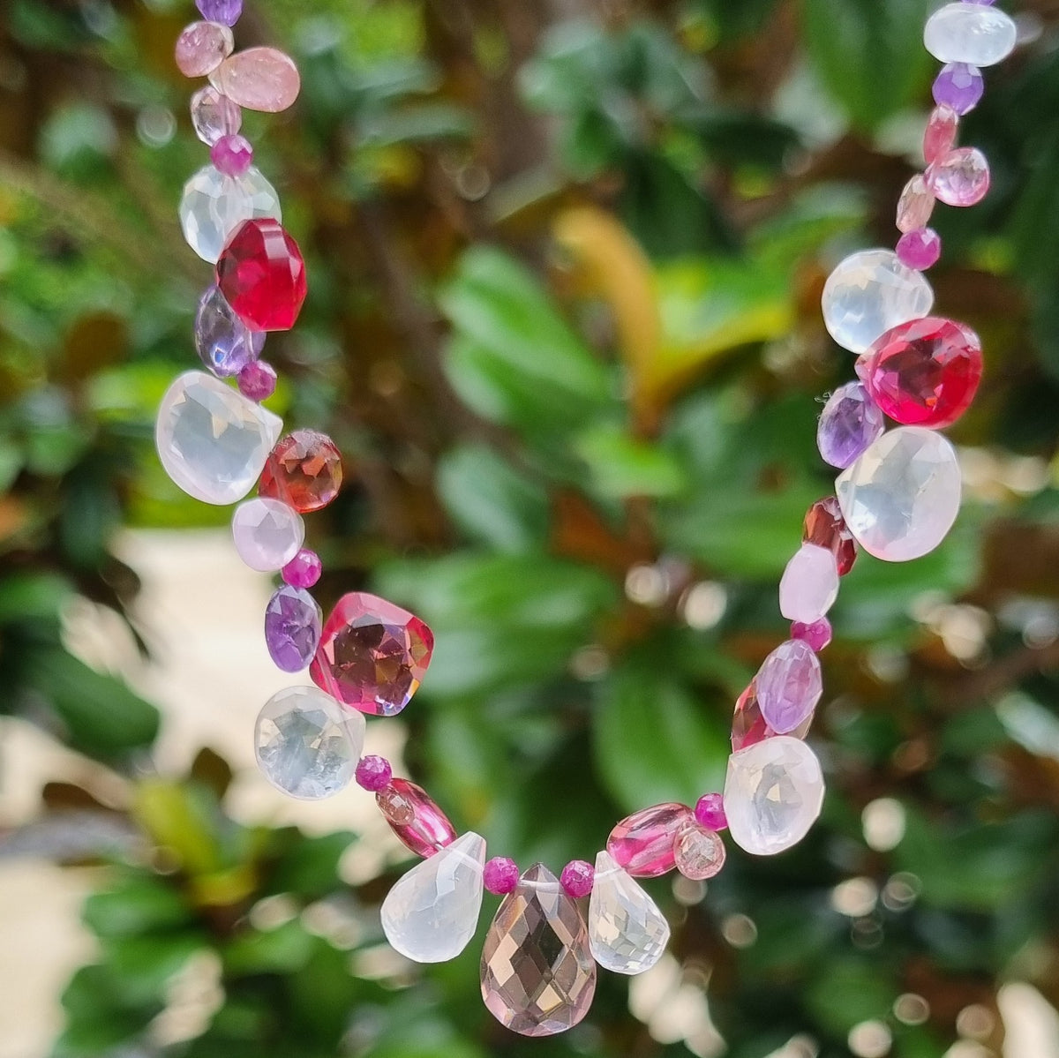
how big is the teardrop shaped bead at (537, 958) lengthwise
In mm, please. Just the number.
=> 15
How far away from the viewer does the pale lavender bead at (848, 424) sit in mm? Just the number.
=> 146
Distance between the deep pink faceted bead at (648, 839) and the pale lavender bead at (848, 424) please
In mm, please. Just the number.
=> 42
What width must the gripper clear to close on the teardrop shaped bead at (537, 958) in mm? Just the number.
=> 10
